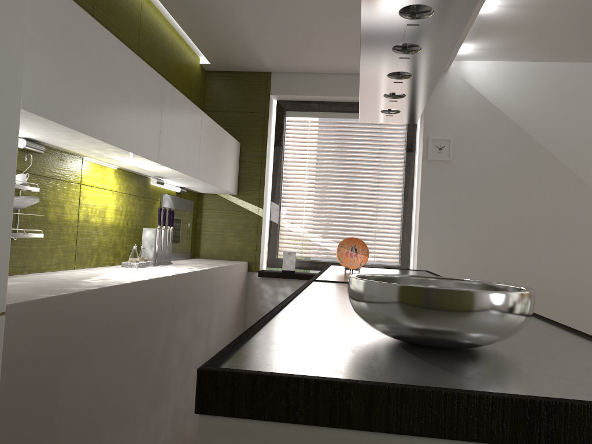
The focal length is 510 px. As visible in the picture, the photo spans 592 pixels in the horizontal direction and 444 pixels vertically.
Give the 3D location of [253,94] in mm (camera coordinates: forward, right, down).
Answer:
(4281, -355, -1065)

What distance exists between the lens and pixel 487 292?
750 mm

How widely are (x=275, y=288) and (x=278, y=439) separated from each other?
3617mm

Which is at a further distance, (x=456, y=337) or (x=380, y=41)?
(x=380, y=41)

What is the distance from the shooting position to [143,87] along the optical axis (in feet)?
7.69

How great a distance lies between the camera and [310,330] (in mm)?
929

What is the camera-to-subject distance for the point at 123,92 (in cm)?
215

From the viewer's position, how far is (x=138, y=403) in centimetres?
216

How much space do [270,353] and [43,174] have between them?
183 centimetres

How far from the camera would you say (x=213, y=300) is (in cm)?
322

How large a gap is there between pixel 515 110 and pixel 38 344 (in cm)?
366

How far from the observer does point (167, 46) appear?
11.3 ft

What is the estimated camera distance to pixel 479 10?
116 inches

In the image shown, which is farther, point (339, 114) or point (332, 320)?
point (339, 114)

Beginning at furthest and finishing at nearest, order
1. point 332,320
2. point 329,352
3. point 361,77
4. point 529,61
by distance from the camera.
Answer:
1. point 529,61
2. point 361,77
3. point 332,320
4. point 329,352

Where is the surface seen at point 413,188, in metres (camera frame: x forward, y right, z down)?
(4.26, 0.98, -0.28)

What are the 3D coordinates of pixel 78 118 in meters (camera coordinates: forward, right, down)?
(1.82, -0.77, -0.37)

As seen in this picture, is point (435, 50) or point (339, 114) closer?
point (435, 50)

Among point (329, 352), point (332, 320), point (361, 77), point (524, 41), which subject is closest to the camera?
point (329, 352)

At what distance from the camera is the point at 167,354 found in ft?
8.10

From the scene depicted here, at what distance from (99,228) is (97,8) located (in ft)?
3.61

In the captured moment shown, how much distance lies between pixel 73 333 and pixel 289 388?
1.25 m

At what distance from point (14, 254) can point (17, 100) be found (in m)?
0.94
